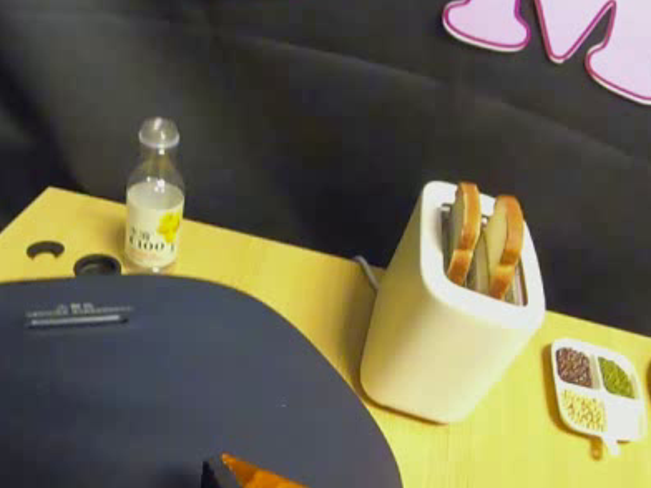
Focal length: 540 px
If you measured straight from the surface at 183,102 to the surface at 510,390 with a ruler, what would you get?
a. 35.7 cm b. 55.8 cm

b.

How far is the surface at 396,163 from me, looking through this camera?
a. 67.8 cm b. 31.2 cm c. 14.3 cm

a.

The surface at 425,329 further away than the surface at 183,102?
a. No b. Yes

a.

